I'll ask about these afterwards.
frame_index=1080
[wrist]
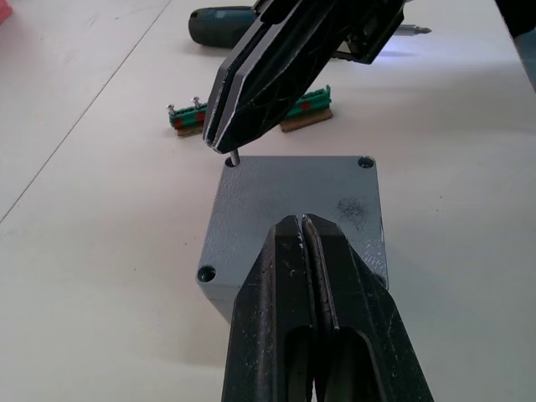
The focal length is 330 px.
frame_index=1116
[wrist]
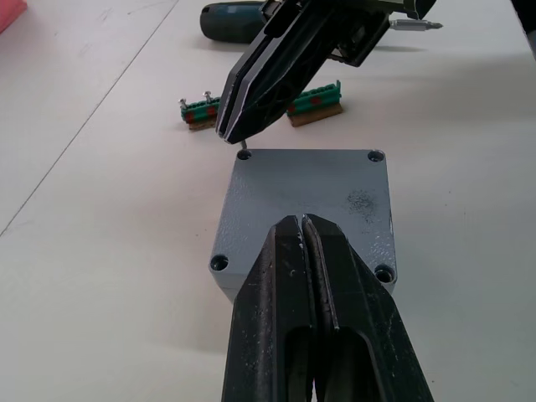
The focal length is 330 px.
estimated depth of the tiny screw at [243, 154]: 6.5 in.
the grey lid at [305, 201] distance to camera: 5.7 in.
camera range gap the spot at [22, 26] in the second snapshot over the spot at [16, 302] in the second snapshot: 9.3 in.
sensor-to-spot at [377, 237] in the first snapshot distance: 5.3 in.
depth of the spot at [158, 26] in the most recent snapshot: 15.6 in.
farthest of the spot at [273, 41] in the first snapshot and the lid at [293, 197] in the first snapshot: The lid at [293, 197] in the first snapshot.
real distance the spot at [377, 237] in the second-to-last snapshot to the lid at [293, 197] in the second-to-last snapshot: 1.6 in.
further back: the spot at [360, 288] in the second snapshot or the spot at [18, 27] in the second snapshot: The spot at [18, 27] in the second snapshot.
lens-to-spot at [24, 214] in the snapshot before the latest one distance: 9.7 in.
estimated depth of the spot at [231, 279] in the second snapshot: 5.2 in.
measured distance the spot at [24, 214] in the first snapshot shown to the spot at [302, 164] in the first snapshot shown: 8.7 in.
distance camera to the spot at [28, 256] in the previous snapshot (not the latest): 8.8 in.
